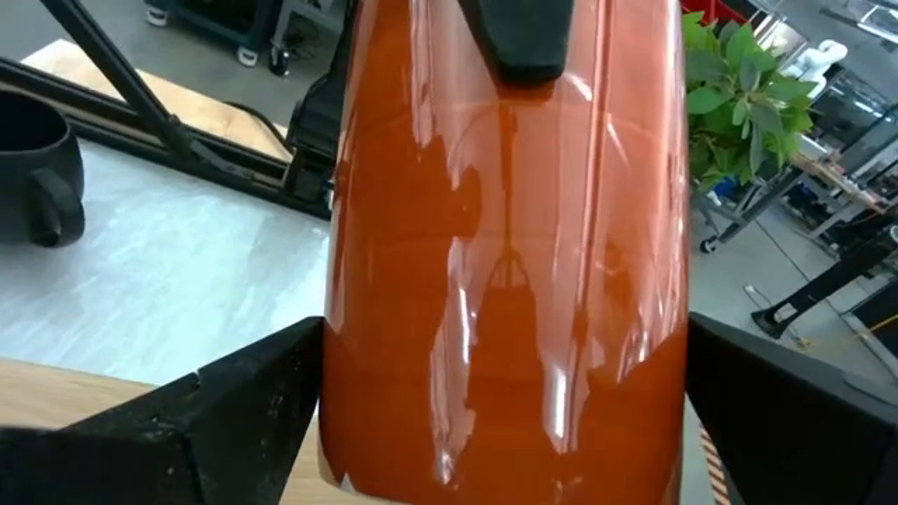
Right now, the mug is 40.4 cm from the gripper tips.
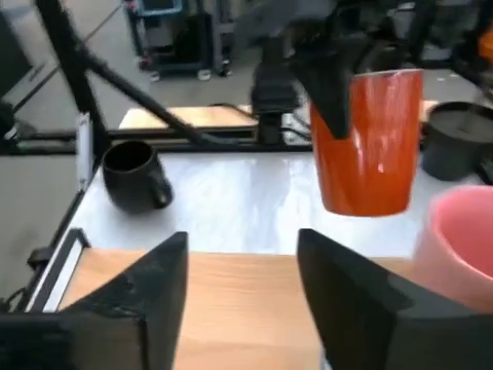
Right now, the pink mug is 24.7 cm from the gripper tips.
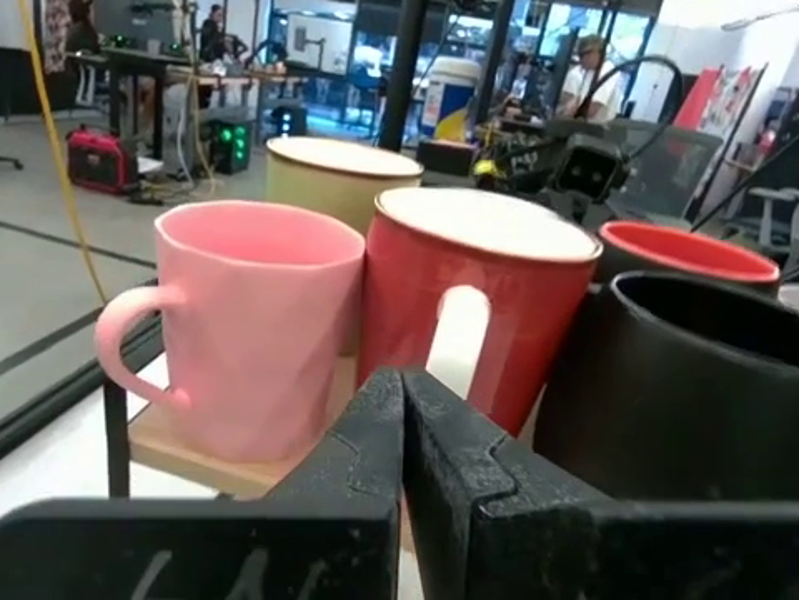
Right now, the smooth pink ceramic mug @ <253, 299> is 10.9 cm from the gripper tips.
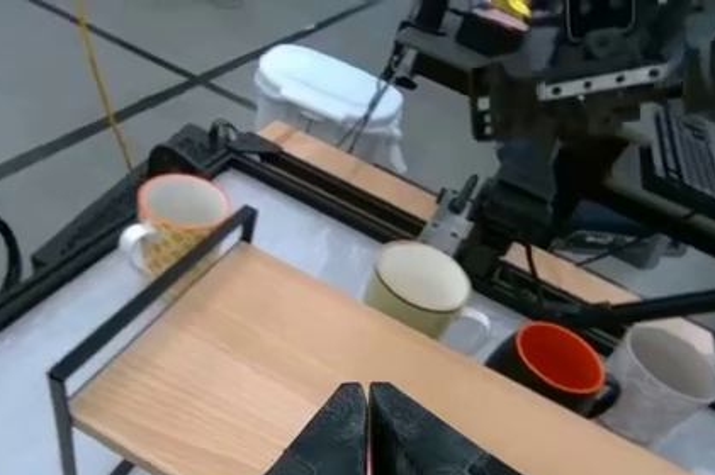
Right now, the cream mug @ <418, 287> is 41.9 cm from the gripper tips.
